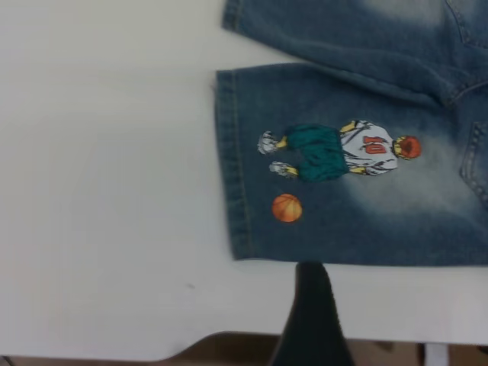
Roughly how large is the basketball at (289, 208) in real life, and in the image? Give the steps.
Actual size ≈ 2.4 cm
Opposite edges: (272, 208), (301, 208)
Apparent size = 301 - 272 = 29 px
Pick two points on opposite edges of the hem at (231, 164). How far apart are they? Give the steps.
Actual size ≈ 1.9 cm
Opposite edges: (220, 166), (242, 164)
Apparent size = sqrt((242 - 220)^2 + (166 - 164)^2) = 22 px
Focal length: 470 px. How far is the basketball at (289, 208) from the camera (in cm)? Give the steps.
Depth = focal length * actual size / apparent size = 470 * 2.4 / 29 = 38.9 cm
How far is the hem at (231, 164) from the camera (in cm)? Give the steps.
Depth = focal length * actual size / apparent size = 470 * 1.9 / 22 = 40.6 cm
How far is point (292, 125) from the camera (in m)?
0.424
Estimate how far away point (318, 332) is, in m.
0.091
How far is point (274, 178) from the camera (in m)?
0.399
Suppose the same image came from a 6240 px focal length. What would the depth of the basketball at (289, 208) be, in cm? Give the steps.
Depth = focal length * actual size / apparent size = 6240 * 2.4 / 29 = 516.4 cm
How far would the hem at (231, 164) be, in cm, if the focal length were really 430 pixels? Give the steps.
Depth = focal length * actual size / apparent size = 430 * 1.9 / 22 = 37.1 cm
